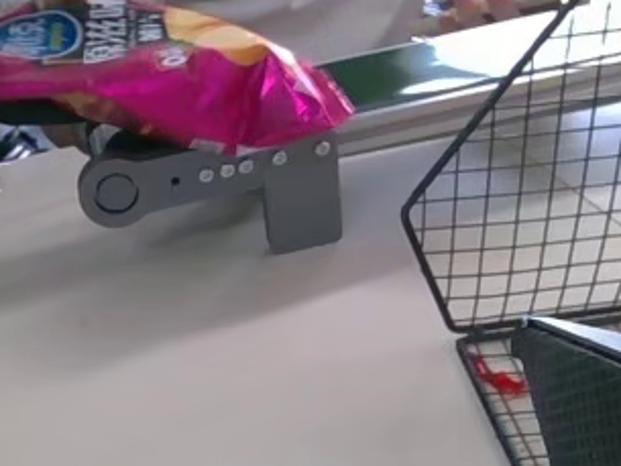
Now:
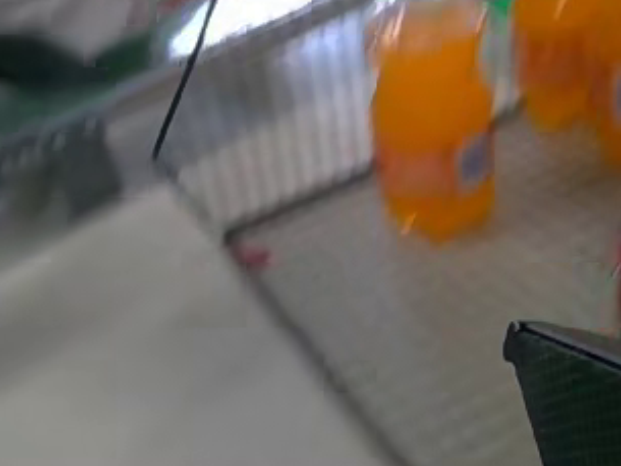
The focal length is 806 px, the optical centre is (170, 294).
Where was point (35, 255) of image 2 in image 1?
[209, 289]
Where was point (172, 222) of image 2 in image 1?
[391, 298]
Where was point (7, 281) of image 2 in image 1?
[166, 312]
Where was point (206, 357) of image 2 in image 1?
out of view
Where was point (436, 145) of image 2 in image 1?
out of view
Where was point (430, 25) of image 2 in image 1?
out of view
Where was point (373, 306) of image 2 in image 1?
out of view
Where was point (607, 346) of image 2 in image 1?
on the gripper
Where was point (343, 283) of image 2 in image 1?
out of view
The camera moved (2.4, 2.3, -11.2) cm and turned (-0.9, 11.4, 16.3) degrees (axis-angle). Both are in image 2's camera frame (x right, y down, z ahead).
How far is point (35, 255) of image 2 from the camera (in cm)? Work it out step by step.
In image 1: (209, 289)
Lens distortion: small
Without the rotation = (209, 289) rotated by (0.9, -11.4, -16.3) degrees = (45, 288)
Parallax in y = 288 - 255 = 33 px
Pixels from centre = 288 - 294 = -6 px
Depth = (focal length · move down - pixels from centre · move ahead) / parallax = (806 · 2.3 - (-6) · (-11.2)) / 33 = (1853.8 - 67.2) / 33 = 1786.6 / 33 = 54.1 cm
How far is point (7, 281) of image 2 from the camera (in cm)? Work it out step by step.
In image 1: (166, 312)
Lens distortion: small
Without the rotation = (166, 312) rotated by (0.9, -11.4, -16.3) degrees = (9, 323)
Parallax in y = 323 - 281 = 42 px
Pixels from centre = 323 - 294 = 29 px
Depth = (focal length · move down - pixels from centre · move ahead) / parallax = (806 · 2.3 - 29 · (-11.2)) / 42 = (1853.8 - (-324.8)) / 42 = 2178.6 / 42 = 51.9 cm
